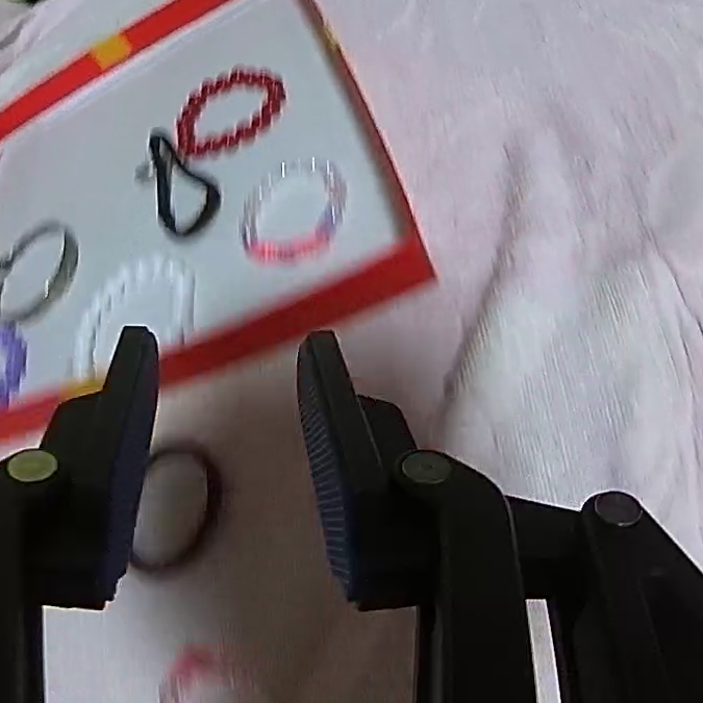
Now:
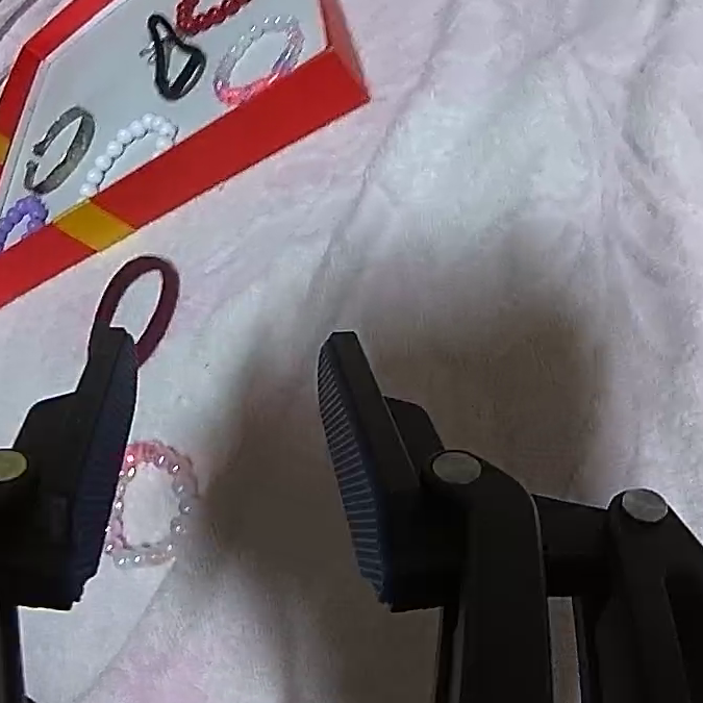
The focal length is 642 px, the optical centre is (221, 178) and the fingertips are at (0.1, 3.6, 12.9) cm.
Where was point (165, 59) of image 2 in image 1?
[167, 186]
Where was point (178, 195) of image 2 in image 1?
[210, 364]
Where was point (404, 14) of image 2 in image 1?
[461, 174]
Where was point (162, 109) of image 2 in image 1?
[173, 251]
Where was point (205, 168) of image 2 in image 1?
[242, 337]
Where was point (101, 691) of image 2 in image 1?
out of view
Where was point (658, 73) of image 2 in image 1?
out of view
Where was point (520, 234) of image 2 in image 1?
[620, 453]
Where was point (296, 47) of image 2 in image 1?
[339, 201]
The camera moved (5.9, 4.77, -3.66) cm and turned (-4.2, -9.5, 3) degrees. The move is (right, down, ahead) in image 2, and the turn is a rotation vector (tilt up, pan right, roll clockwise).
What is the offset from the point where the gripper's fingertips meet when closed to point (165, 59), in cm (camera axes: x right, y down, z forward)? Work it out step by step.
In image 1: (167, 186)
Lens distortion: small
Without the rotation = (167, 186) rotated by (4.2, 9.5, -3) degrees = (273, 139)
Shift in x = 273 - 165 = 108 px
Pixels from centre = 273 - 221 = 52 px
Depth = (focal length × move right - pixels from centre × move ahead) / shift = (642 × 5.9 - 52 × (-3.66)) / 108 = (3787.8 - (-190.32)) / 108 = 3978.12 / 108 = 36.8 cm
Right of the camera = (x - centre x) × depth / focal length = (165 - 221) × 36.8 / 642 = -3.2 cm
Down from the camera = (y - centre y) × depth / focal length = (59 - 178) × 36.8 / 642 = -6.8 cm
Offset = (right, down, depth) - fingertips = (-3.2, -6.8, 36.8) - (0.1, 3.6, 12.9) = (-3.3, -10.4, 23.9) cm
Between the fingers? no
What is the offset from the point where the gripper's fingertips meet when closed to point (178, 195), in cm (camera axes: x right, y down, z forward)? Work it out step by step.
In image 1: (210, 364)
Lens distortion: small
Without the rotation = (210, 364) rotated by (4.2, 9.5, -3) degrees = (325, 313)
Shift in x = 325 - 178 = 147 px
Pixels from centre = 325 - 221 = 104 px
Depth = (focal length × move right - pixels from centre × move ahead) / shift = (642 × 5.9 - 104 × (-3.66)) / 147 = (3787.8 - (-380.64)) / 147 = 4168.44 / 147 = 28.4 cm
Right of the camera = (x - centre x) × depth / focal length = (178 - 221) × 28.4 / 642 = -1.9 cm
Down from the camera = (y - centre y) × depth / focal length = (195 - 178) × 28.4 / 642 = 0.8 cm
Offset = (right, down, depth) - fingertips = (-1.9, 0.8, 28.4) - (0.1, 3.6, 12.9) = (-2.0, -2.8, 15.5) cm
Between the fingers? no
